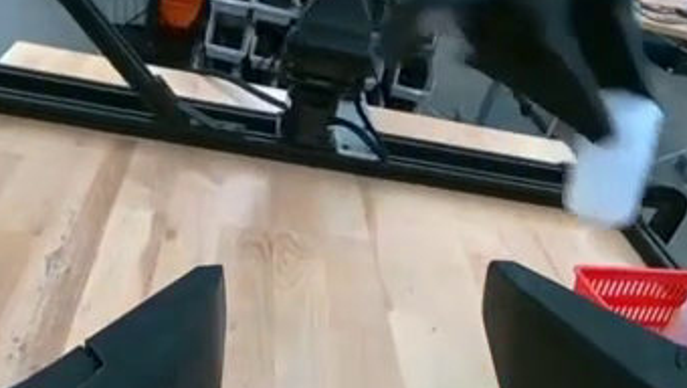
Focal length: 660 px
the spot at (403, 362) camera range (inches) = 19
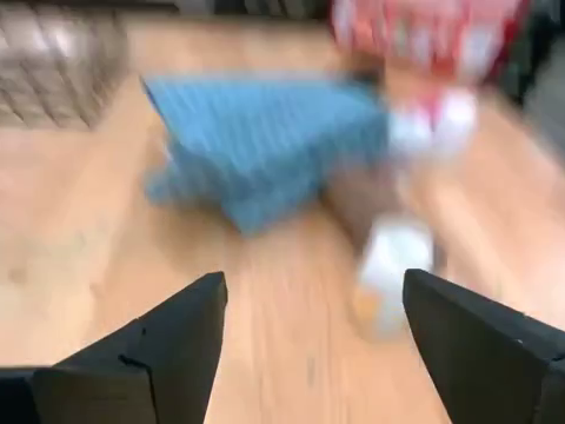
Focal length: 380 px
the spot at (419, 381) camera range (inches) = 8
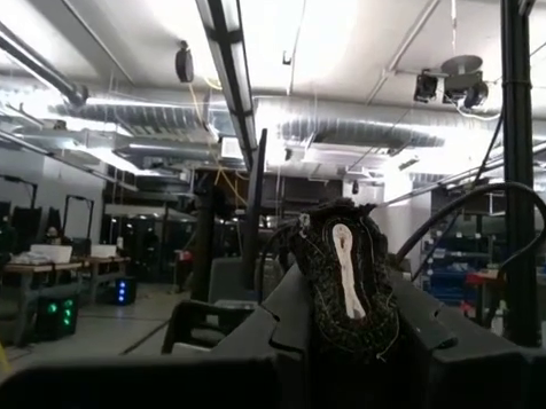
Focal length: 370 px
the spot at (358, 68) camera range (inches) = 137
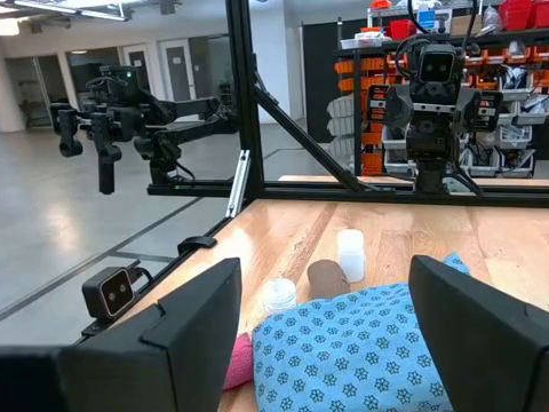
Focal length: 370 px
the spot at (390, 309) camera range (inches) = 12
